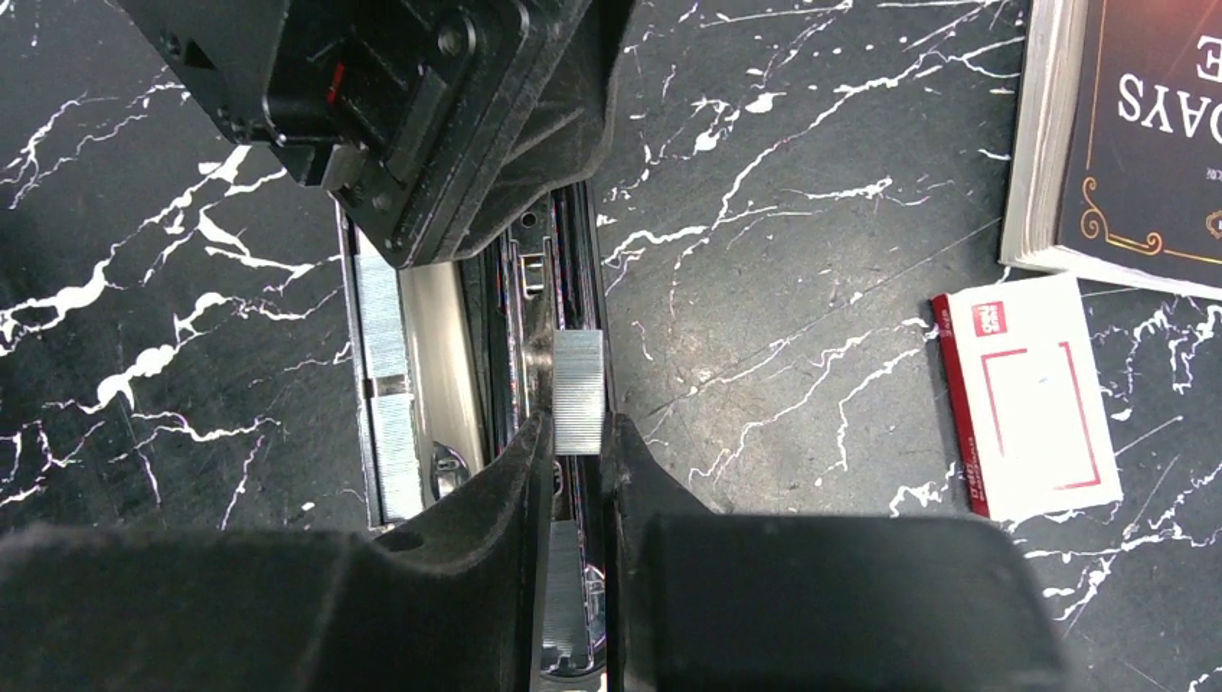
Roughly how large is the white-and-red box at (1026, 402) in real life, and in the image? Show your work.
True size: about 6.8 cm
Opposite edges: (1003, 284), (1049, 513)
Apparent size = sqrt((1049 - 1003)^2 + (513 - 284)^2) = 234 px
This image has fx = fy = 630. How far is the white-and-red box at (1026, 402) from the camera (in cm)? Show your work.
Distance = focal length * true size / apparent size = 630 * 6.8 / 234 = 18.3 cm
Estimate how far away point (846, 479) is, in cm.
19.3
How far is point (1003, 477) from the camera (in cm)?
18.1
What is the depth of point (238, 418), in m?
0.200
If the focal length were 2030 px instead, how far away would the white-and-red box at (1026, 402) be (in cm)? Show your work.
Distance = focal length * true size / apparent size = 2030 * 6.8 / 234 = 59.0 cm
